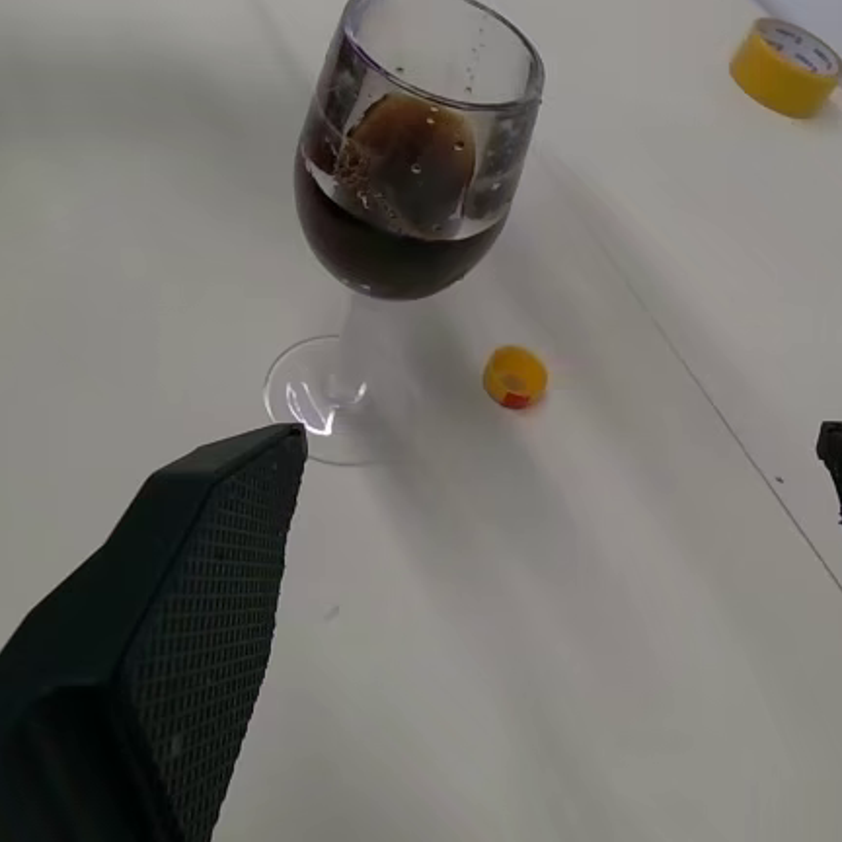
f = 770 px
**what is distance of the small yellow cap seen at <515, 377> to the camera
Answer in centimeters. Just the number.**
37

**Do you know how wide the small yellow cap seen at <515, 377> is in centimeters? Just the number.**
3

